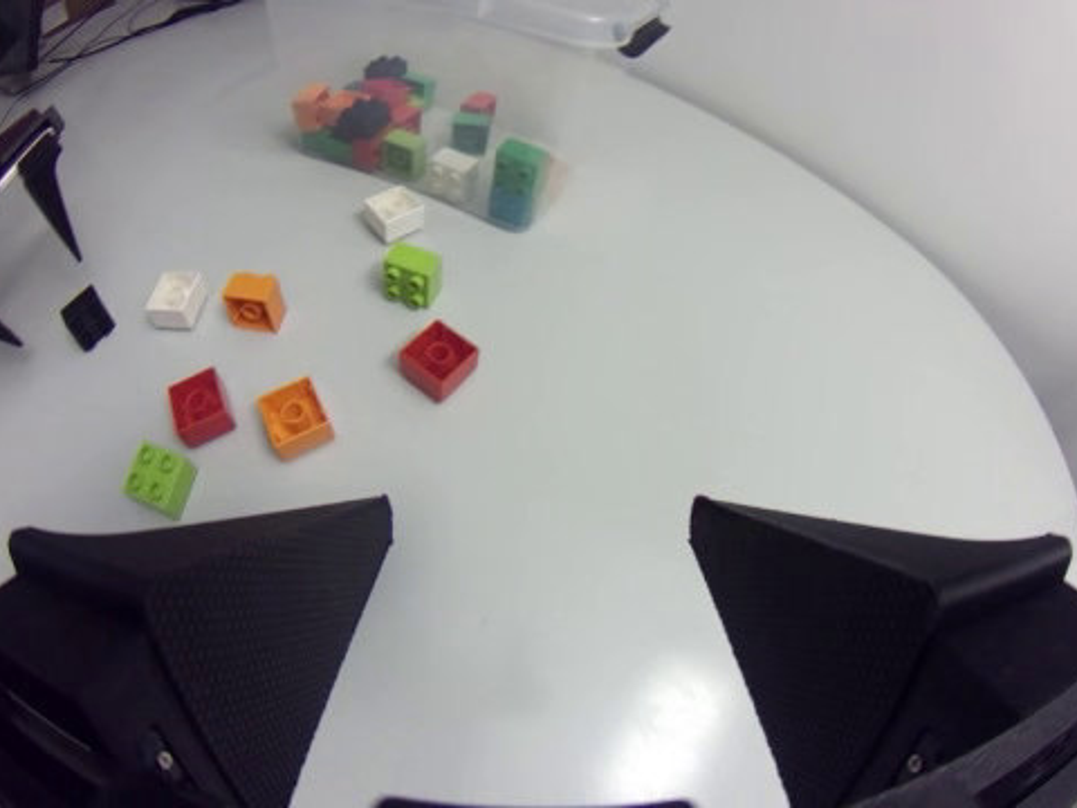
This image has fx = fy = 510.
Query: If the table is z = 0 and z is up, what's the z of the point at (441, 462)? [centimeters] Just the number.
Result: 0.0
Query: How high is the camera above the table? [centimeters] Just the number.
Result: 25.1
